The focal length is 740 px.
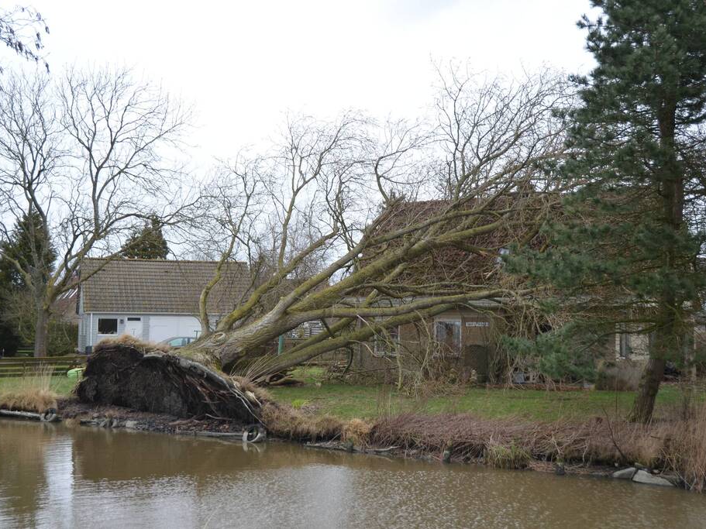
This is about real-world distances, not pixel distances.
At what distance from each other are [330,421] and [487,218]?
25.3ft

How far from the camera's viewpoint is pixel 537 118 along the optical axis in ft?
55.1

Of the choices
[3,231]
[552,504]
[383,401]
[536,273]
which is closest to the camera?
[552,504]

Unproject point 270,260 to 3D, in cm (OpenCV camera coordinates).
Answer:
(-268, -13, 2405)

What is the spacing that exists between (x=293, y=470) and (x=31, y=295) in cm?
2842

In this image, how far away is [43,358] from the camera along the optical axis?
76.2 feet

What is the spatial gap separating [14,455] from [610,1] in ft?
39.5

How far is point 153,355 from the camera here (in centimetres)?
1588

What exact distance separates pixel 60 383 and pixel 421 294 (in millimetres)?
10269

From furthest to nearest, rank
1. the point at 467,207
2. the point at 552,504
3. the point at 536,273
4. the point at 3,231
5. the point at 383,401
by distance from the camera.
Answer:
the point at 3,231 > the point at 467,207 > the point at 383,401 > the point at 536,273 > the point at 552,504

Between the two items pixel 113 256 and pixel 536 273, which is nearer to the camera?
pixel 536 273

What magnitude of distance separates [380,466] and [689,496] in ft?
14.8

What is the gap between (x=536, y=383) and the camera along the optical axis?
1871cm

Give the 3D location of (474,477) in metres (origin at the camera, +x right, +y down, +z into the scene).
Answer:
(1.82, 3.19, 11.10)

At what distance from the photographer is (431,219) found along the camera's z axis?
17.5 metres

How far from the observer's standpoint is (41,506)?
8.95 metres

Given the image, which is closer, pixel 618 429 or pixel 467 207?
pixel 618 429

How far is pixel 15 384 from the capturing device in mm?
19136

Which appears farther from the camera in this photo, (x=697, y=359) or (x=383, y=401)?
(x=383, y=401)

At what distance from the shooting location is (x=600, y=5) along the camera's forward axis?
1127cm

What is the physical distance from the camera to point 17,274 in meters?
39.5

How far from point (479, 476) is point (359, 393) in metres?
6.95

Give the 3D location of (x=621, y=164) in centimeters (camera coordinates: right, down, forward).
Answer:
(394, -147, 1093)
